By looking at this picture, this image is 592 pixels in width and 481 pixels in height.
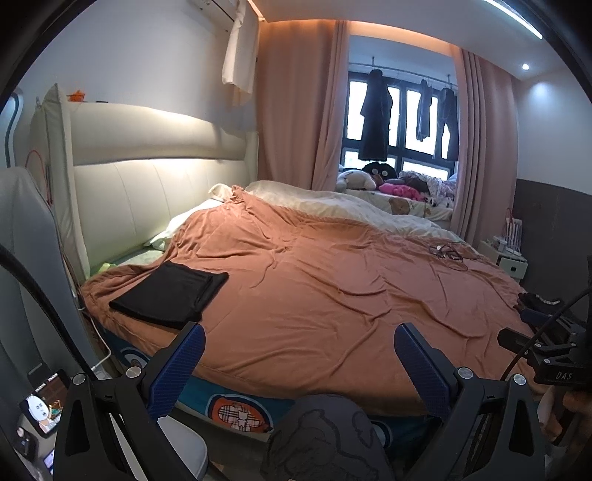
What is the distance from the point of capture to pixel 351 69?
182.7 cm

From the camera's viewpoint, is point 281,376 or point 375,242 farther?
point 375,242

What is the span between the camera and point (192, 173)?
1058 mm

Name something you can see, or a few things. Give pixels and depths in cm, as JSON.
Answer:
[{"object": "folded black garment", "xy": [170, 294], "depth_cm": 50.5}, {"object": "cream headboard", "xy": [148, 178], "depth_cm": 76.2}, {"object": "orange blanket", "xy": [333, 281], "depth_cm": 68.5}]

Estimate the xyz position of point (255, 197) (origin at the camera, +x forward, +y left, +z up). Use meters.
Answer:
(1.246, 0.238, 0.324)

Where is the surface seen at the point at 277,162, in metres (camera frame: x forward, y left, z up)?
(1.768, 0.162, 0.765)

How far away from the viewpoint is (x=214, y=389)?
1.219ft

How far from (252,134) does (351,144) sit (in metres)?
1.12

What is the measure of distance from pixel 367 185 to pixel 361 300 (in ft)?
4.60

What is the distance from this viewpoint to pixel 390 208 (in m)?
1.75

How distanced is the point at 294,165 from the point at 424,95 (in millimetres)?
1612

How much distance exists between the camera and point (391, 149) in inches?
89.59

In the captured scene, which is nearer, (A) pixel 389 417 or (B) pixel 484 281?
(A) pixel 389 417

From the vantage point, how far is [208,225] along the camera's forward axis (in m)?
0.85

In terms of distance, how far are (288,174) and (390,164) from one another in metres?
1.34

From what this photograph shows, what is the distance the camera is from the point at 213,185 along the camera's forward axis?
124.1 cm

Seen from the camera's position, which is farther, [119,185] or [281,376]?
[119,185]

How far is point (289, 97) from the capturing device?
1.52 meters
